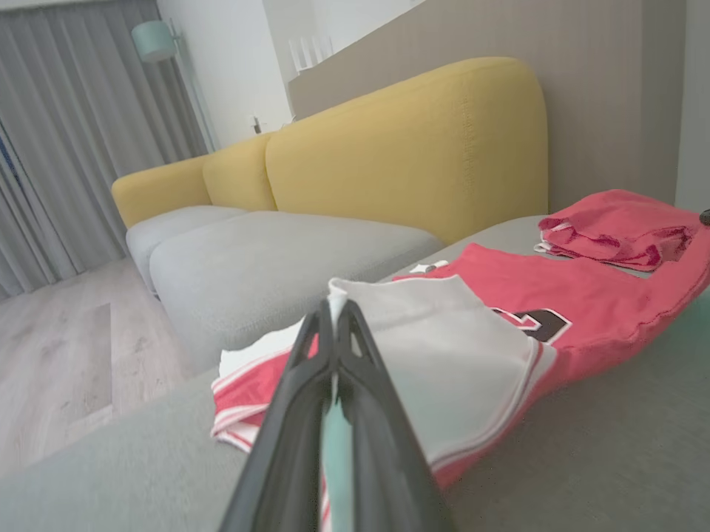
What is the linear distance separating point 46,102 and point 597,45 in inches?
142.60

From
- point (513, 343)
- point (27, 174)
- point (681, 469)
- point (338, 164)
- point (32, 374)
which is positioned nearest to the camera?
point (513, 343)

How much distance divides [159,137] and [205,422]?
3.583m

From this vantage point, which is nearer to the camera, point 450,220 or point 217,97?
point 450,220

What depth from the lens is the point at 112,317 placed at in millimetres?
1742

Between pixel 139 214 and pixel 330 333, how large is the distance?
278.8 centimetres

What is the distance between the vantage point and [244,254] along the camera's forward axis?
2.843ft

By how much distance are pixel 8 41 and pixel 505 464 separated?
13.035ft

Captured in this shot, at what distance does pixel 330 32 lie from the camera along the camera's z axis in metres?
1.825

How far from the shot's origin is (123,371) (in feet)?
3.927

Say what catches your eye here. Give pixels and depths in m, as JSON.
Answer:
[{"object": "white wall", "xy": [228, 66], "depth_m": 2.315}]

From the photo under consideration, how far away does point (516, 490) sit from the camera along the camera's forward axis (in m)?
0.203

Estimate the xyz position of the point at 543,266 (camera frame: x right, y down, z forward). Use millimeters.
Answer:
(218, 1, 432)

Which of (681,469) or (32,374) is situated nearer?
(681,469)

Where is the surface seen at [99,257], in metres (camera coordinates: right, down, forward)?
(-2.282, -0.080, 3.061)

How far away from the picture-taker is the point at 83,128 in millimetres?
2860

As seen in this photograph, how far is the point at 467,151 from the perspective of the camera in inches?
30.44

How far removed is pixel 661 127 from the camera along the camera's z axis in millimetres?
796
